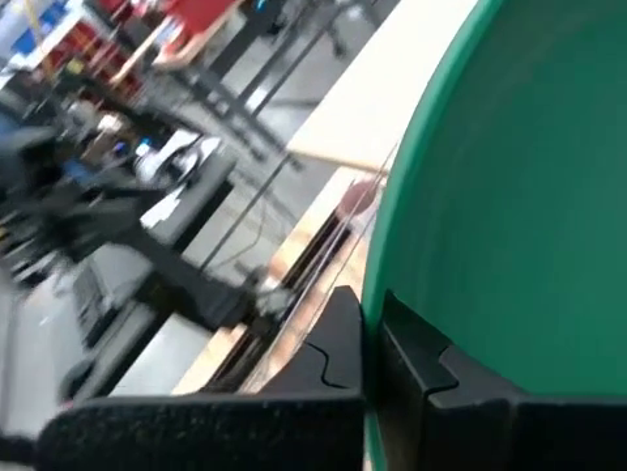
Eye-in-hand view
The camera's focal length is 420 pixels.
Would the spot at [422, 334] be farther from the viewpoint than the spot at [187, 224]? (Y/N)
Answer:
N
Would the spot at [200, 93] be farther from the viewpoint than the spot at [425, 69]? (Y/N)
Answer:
Y
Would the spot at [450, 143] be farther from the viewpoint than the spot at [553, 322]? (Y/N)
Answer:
N
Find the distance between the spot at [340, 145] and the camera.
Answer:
Roughly 1161 mm from the viewpoint.
